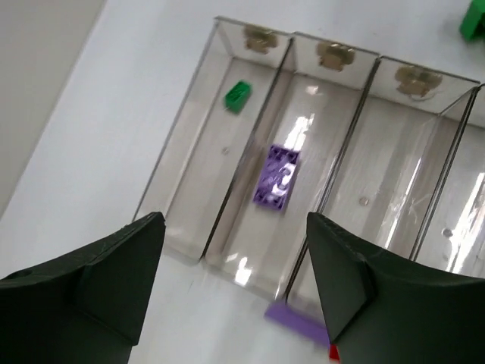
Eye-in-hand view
Q1. Give the lateral move that would center the gripper on the purple lego at (276, 176). Answer in a sentence.
A1. The lateral offset of the purple lego at (276, 176) from the gripper fingertips is 1.5 inches to the right.

Q2. Is the purple brick sitting left or right of the fingertips? Answer in a sentence.
A2. Horizontally, the purple brick is offset from the gripper to the right.

Q3. depth of the purple brick
Answer in a sentence.
A3. The distance from the camera to the purple brick is 10.6 inches.

Q4. Can you tell me the distance from the gripper's fingers to the dark green lego at (237, 96)? Reply in plain English.
A4. Distance from the fingertips to the dark green lego at (237, 96): 8.5 inches.

